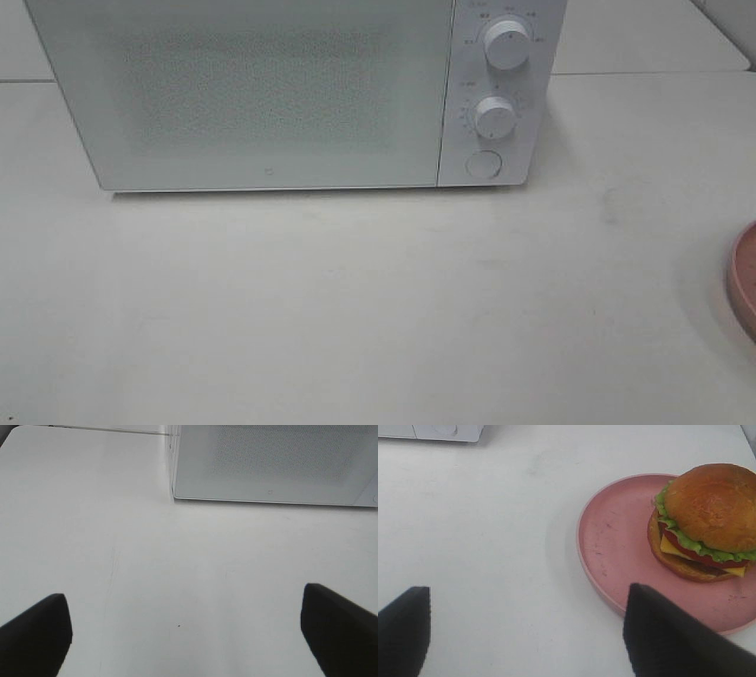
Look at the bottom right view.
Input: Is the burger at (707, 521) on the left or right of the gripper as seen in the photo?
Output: Right
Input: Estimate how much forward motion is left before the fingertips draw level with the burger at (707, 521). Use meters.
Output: Roughly 0.200 meters
